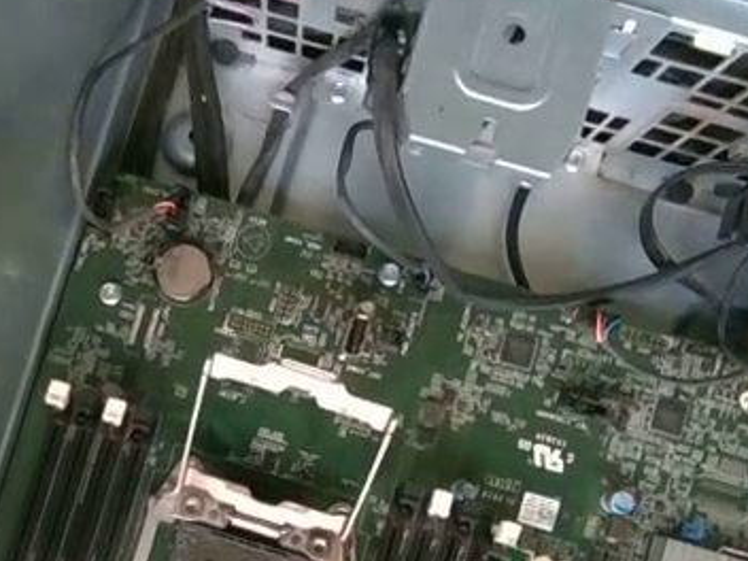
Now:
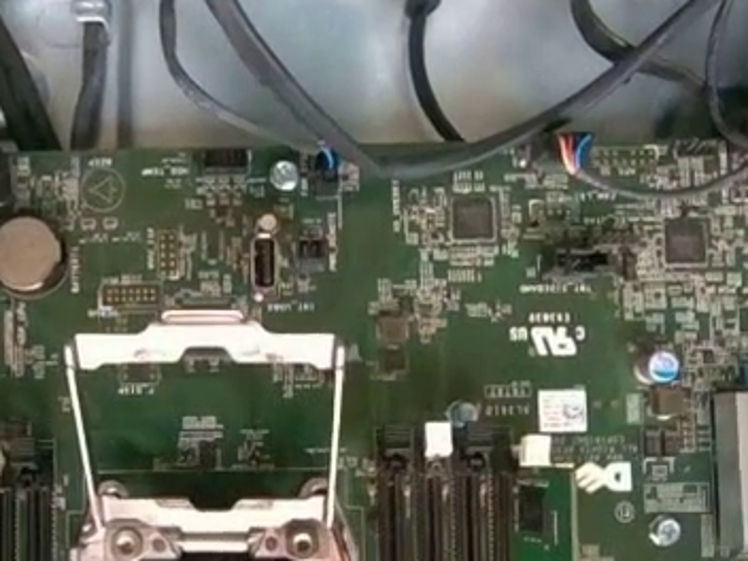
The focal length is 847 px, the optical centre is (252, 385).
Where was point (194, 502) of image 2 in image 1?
[252, 492]
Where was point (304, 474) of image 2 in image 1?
[335, 497]
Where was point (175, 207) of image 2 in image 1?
[302, 271]
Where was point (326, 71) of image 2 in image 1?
[444, 202]
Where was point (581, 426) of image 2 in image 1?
[548, 526]
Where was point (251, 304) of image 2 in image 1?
[335, 361]
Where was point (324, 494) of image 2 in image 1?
[346, 516]
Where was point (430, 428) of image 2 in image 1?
[437, 493]
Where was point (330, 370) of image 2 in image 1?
[381, 432]
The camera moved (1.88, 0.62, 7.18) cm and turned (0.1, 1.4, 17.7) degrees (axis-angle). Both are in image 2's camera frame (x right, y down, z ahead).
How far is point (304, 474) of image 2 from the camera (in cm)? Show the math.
In image 1: (335, 497)
Lens distortion: small
With the camera's turn undone = (335, 497) rotated by (-0.1, -1.4, -17.7) degrees = (345, 471)
Disparity in x = 345 − 304 = 41 px
Pixels from centre = 345 − 252 = 93 px
Depth = (focal length × move right − pixels from centre × move ahead) ÷ disparity = (847 × 1.88 − 93 × 7.18) ÷ 41 = (1592.36 − 667.74) ÷ 41 = 924.62 ÷ 41 = 22.6 cm
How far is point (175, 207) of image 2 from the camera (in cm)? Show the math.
In image 1: (302, 271)
Lens distortion: small
With the camera's turn undone = (302, 271) rotated by (-0.1, -1.4, -17.7) degrees = (245, 266)
Disparity in x = 245 − 175 = 70 px
Pixels from centre = 245 − 252 = -7 px
Depth = (focal length × move right − pixels from centre × move ahead) ÷ disparity = (847 × 1.88 − (-7) × 7.18) ÷ 70 = (1592.36 − (-50.26)) ÷ 70 = 1642.62 ÷ 70 = 23.5 cm
